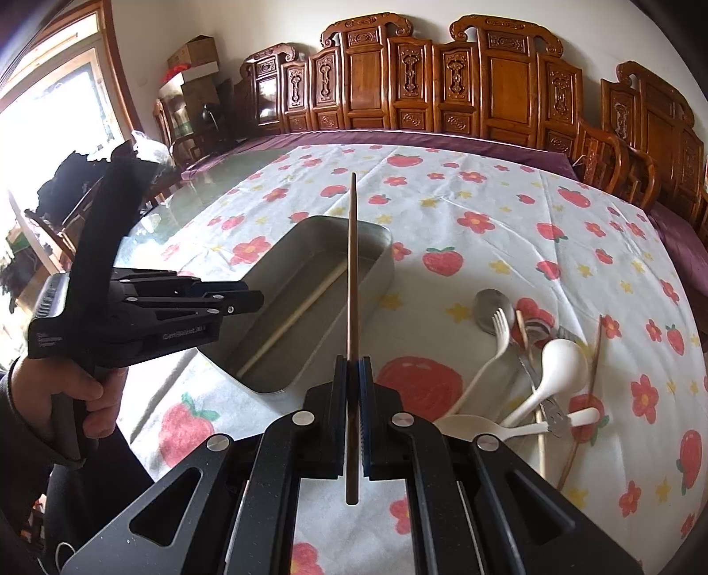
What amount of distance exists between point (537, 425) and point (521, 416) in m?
0.017

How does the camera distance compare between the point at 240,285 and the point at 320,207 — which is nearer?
the point at 240,285

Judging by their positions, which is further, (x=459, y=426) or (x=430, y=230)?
(x=430, y=230)

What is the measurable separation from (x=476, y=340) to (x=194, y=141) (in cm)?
191.7

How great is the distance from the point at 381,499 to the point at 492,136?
129.8 centimetres

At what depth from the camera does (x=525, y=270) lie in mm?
281

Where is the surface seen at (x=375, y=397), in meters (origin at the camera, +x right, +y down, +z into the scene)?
(0.008, 0.035, 0.091)

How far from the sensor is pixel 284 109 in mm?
1345

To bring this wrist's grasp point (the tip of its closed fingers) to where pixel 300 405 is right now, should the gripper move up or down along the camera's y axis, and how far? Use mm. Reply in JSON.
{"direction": "down", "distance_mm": 47}

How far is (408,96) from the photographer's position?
39.56 inches

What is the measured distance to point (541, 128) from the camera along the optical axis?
775 mm

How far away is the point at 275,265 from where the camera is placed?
297 millimetres

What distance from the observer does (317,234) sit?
0.330m

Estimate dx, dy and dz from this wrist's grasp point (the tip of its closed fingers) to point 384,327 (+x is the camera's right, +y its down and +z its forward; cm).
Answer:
(3.0, -0.9, 13.2)

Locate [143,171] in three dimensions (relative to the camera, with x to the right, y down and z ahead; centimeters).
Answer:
(-9.9, -6.0, 9.0)

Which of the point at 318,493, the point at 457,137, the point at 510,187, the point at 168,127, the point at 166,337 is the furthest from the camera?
the point at 168,127

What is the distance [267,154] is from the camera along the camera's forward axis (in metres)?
0.762

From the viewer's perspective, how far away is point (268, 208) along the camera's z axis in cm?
47.1

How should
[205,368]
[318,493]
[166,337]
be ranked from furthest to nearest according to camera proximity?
1. [205,368]
2. [318,493]
3. [166,337]

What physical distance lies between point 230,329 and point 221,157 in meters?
1.502

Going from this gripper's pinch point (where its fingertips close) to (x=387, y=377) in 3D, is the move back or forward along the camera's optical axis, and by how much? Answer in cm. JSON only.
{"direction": "forward", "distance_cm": 9.7}

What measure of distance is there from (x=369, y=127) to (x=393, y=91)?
24.1cm

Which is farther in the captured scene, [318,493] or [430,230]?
[430,230]

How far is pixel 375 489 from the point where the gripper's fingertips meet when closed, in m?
0.111

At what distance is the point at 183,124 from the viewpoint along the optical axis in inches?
52.73

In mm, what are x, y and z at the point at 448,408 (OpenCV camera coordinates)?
(77, 89, 199)

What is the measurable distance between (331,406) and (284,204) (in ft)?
1.496
